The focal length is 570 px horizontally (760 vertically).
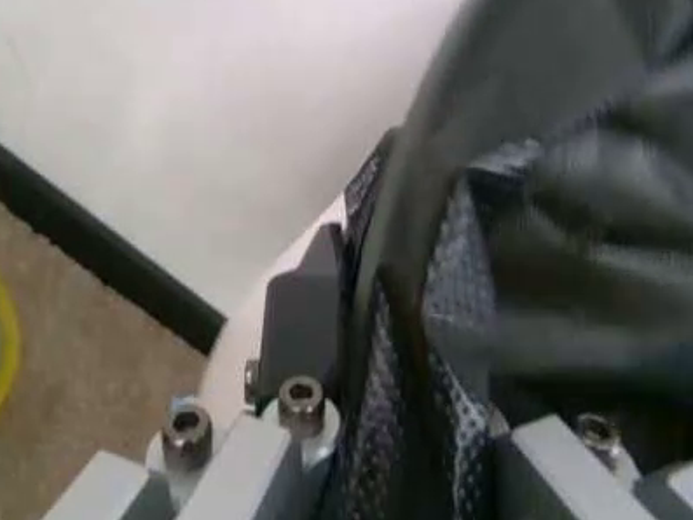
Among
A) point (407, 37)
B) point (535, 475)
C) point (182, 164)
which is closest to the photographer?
point (535, 475)

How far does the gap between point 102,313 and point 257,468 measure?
499 mm

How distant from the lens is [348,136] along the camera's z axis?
43.9cm

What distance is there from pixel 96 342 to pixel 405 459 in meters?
0.49

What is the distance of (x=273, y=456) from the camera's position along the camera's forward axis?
81 millimetres

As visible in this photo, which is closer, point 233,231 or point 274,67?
point 274,67

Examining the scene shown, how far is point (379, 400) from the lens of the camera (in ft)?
0.31

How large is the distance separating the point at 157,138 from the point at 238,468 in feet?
1.33

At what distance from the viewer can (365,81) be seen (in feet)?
1.35

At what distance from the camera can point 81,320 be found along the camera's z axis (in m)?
0.51

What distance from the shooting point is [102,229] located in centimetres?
50.2

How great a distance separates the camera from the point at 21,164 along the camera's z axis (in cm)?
46.5

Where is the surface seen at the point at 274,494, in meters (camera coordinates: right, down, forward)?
(-0.010, 0.025, 0.079)

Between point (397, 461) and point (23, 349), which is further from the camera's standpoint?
point (23, 349)

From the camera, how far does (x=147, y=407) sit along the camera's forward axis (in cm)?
52.9

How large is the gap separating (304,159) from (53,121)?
20.7 centimetres

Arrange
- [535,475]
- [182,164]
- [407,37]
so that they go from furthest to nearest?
[182,164], [407,37], [535,475]

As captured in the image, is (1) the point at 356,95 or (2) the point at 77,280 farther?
(2) the point at 77,280

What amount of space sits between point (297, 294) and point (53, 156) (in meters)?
0.43

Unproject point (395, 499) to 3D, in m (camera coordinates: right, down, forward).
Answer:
(0.008, 0.029, 0.092)

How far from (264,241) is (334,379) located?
411 mm

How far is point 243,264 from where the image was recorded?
0.52 metres

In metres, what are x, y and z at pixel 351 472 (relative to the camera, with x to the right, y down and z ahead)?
(0.001, 0.026, 0.093)
